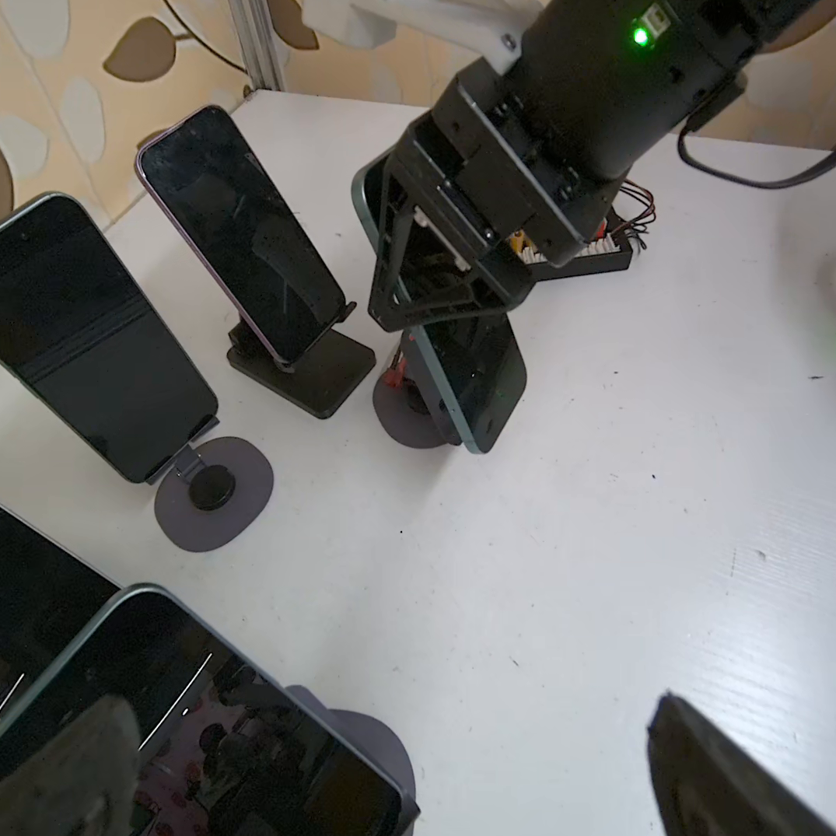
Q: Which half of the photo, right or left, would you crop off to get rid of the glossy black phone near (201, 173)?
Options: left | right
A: left
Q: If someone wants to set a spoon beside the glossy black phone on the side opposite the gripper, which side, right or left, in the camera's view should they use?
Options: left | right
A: left
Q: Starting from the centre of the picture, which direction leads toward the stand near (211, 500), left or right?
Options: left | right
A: left
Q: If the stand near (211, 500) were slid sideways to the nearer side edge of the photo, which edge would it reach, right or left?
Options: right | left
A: left
